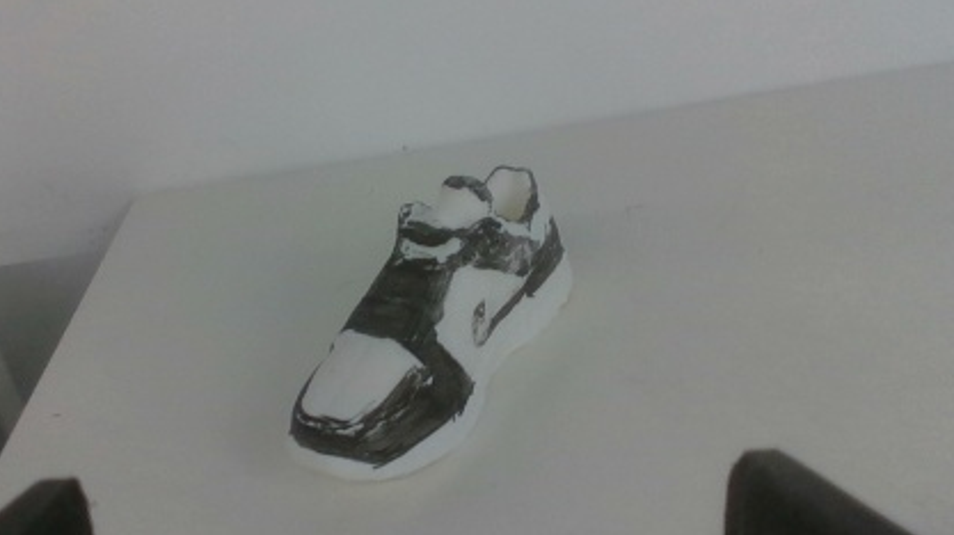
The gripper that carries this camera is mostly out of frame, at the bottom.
The gripper's remaining advance to be level with the mottled shoe is 24.6 cm.
Relative to the gripper, the mottled shoe is on the right.
